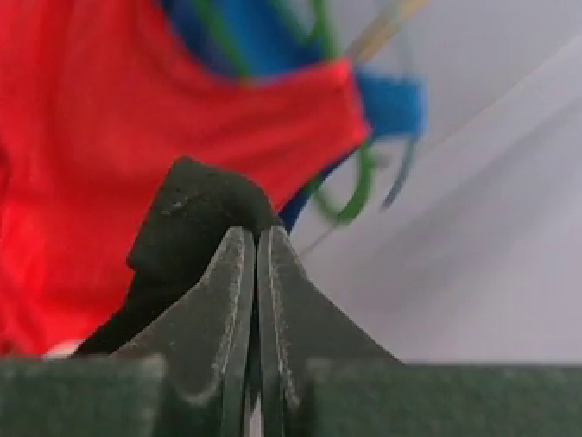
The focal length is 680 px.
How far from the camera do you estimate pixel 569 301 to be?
50.1cm

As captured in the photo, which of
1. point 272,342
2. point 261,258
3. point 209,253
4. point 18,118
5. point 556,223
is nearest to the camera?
point 272,342

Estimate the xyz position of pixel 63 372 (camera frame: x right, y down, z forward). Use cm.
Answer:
(-1.2, 0.8, 3.5)

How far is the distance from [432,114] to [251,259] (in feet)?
2.234

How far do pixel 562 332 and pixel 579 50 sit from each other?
0.998 feet

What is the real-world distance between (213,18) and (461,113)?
336 mm

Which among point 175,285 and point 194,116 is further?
point 194,116

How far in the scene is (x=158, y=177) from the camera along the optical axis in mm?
613

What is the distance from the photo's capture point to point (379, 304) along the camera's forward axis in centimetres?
71.0

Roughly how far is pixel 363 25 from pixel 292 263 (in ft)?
1.651

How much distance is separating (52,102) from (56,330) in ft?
0.743

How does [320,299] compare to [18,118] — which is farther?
[18,118]

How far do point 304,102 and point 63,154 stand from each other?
29.9 centimetres

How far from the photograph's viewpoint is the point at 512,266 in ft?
1.872

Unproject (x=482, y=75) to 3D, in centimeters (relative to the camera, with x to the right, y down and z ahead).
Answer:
(20.6, -15.5, 72.6)

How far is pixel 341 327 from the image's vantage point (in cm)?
9.1

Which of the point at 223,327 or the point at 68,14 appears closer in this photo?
the point at 223,327

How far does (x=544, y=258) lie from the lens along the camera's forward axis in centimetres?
54.5

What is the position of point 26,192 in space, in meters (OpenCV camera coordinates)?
(-0.278, -0.027, 0.703)

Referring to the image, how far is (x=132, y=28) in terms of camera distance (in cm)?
60.0

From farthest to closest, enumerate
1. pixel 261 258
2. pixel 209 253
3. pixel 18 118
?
pixel 18 118 > pixel 209 253 > pixel 261 258

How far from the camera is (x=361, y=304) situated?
2.428ft

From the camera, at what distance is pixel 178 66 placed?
1.924ft
